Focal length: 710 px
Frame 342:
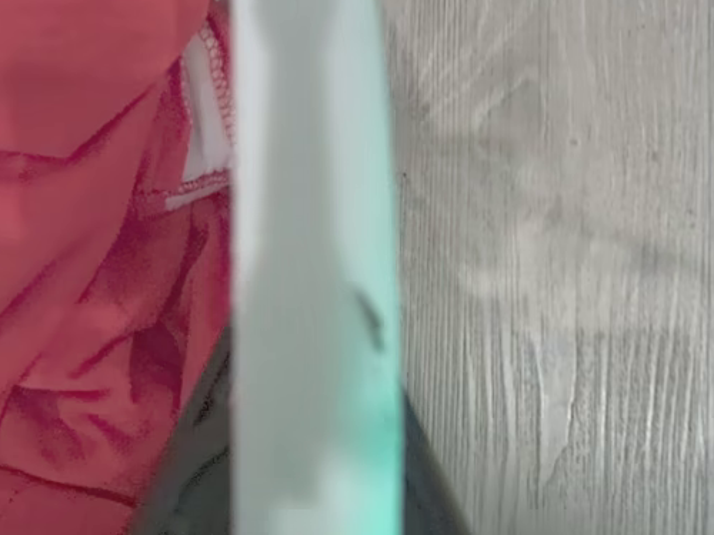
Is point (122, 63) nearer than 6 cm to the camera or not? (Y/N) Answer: N
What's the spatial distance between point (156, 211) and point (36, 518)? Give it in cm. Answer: Roughly 7 cm
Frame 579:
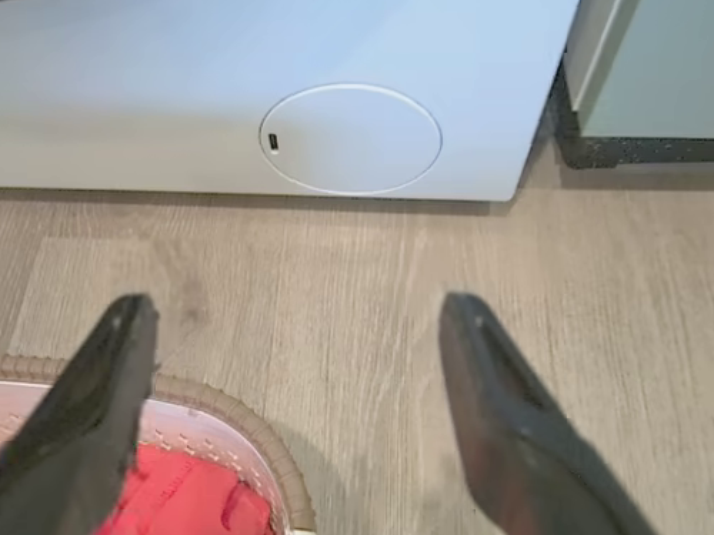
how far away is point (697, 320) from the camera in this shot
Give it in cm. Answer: Roughly 49 cm
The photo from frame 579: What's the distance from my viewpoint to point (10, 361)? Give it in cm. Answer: Roughly 31 cm
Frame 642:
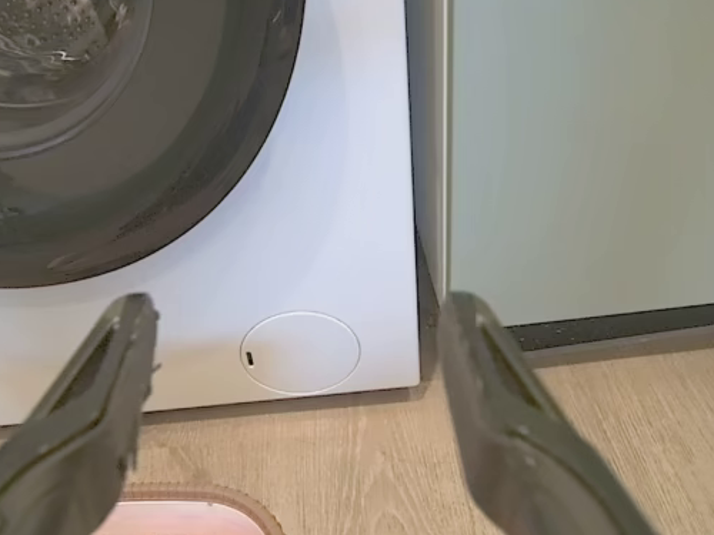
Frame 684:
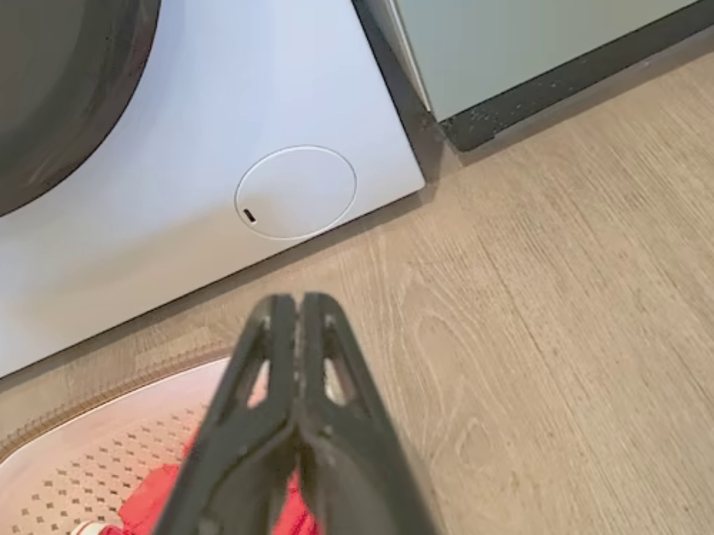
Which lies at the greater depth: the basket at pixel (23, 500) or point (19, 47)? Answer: The basket at pixel (23, 500)
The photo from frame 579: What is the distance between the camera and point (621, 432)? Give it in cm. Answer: Roughly 45 cm
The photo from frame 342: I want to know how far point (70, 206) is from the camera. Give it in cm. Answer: Roughly 13 cm
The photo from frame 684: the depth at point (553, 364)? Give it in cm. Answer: Roughly 57 cm
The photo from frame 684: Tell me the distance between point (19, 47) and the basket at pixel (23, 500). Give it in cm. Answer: Roughly 33 cm
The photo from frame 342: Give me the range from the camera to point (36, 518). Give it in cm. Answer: Roughly 15 cm
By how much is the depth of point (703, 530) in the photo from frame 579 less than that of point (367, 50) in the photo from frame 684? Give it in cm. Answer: 12 cm
